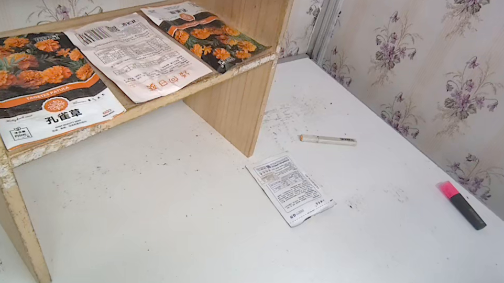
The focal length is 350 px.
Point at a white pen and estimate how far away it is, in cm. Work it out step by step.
Location: (305, 138)
Endpoints: (299, 137), (356, 142)
Span in pixels = √((356 - 299)² + (142 - 137)²) = 57 px
Physical span ≈ 13.1 cm
Distance = focal length · physical span / span in pixels = 350 · 13.1 / 57 = 80.4 cm
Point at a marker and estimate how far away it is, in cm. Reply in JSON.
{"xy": [448, 188], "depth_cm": 73.4}
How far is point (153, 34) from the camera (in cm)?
48.6
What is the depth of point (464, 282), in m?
0.59
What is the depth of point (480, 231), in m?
0.68
